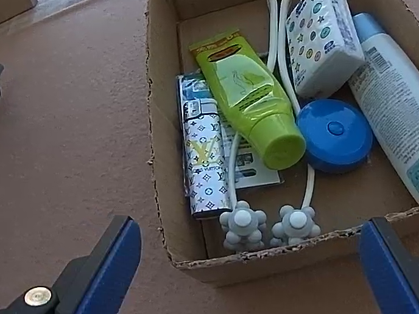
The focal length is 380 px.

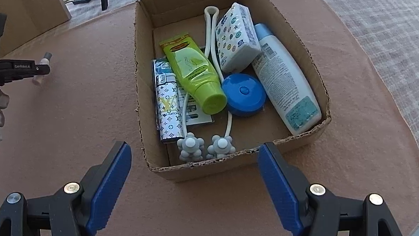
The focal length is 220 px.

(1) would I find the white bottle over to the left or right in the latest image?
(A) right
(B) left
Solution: (A)
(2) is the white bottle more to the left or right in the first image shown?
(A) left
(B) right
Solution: (B)
